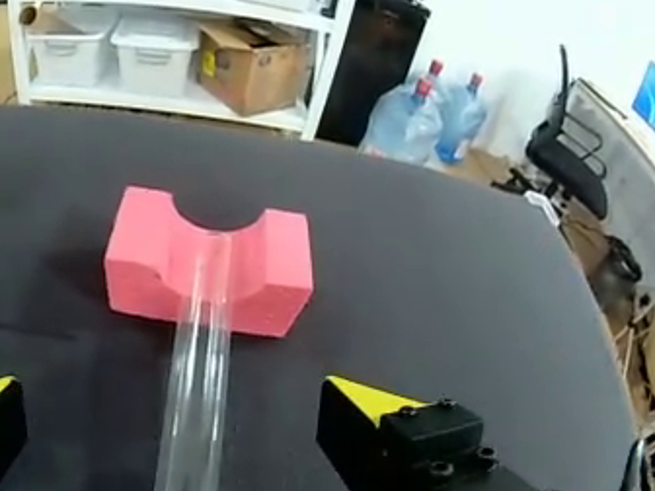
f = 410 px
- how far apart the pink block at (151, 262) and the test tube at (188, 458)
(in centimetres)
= 7.6
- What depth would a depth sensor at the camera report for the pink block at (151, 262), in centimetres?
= 14.2
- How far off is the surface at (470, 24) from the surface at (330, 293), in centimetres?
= 206.1
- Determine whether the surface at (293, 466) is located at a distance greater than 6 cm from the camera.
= Yes
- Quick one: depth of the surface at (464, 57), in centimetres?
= 191.4
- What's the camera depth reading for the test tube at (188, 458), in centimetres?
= 13.1
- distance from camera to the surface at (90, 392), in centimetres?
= 13.4
